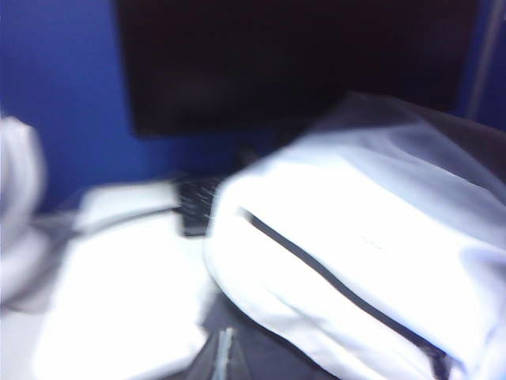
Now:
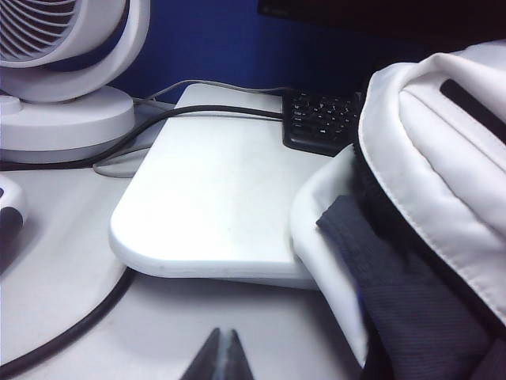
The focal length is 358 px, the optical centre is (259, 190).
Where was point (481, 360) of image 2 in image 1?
out of view
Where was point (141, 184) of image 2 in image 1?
[55, 321]
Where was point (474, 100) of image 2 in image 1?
[266, 223]
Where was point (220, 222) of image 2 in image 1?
[128, 336]
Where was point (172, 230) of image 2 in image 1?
[88, 359]
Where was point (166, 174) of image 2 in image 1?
[76, 304]
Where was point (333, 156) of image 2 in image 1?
hidden
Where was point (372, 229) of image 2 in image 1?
[233, 317]
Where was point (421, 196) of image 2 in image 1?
[248, 296]
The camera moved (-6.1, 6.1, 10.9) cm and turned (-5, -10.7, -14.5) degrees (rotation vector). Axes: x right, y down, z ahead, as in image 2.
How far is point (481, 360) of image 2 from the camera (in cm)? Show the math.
Match in image 1: out of view, so can't triangulate
Estimated depth ~ 19.1 cm
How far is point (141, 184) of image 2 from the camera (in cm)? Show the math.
Match in image 1: (55, 321)
Lens distortion: small
Without the rotation = (55, 321) rotated by (5, 10.7, 14.5) degrees = (119, 236)
Disparity in y = 236 - 184 = 52 px
Pixels from centre = 236 - 190 = 46 px
Depth = (focal length * move down - pixels from centre * move ahead) / disparity = (358 * 6.1 - 46 * 10.9) / 52 = (2183.8 - 501.4) / 52 = 1682.4 / 52 = 32.4 cm
